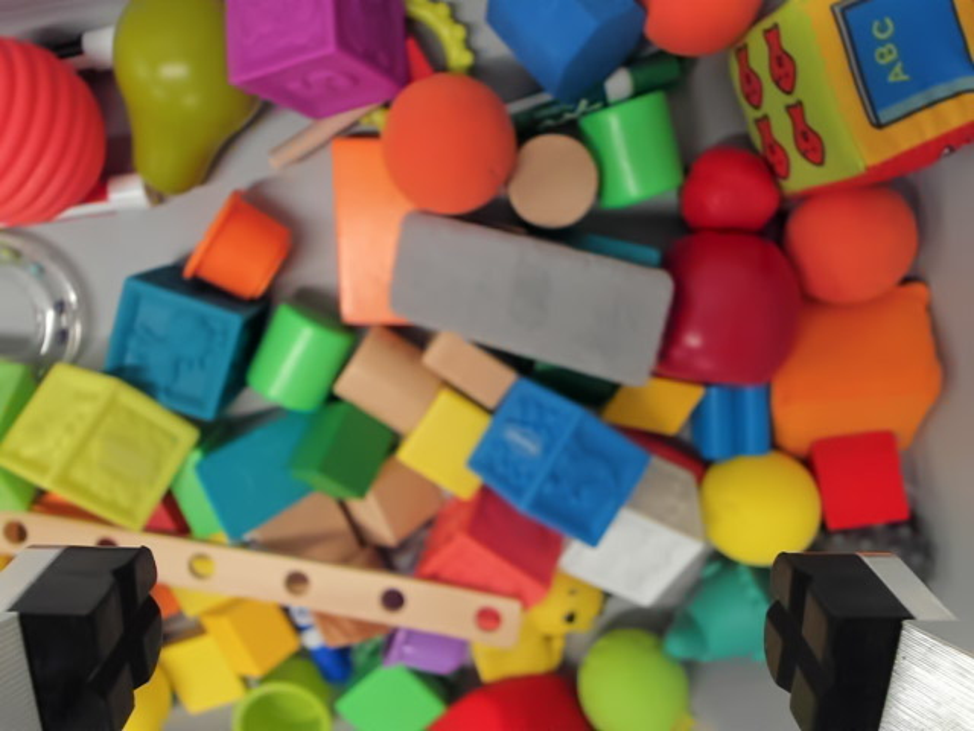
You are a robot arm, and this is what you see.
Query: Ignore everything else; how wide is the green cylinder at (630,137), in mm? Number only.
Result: 39
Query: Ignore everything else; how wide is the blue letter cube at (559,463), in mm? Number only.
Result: 53
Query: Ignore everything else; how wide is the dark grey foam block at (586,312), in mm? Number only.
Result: 52
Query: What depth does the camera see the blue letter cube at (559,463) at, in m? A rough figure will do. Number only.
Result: 0.35
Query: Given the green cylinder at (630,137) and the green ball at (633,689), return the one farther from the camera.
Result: green ball
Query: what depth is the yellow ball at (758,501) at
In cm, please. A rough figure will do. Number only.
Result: 40
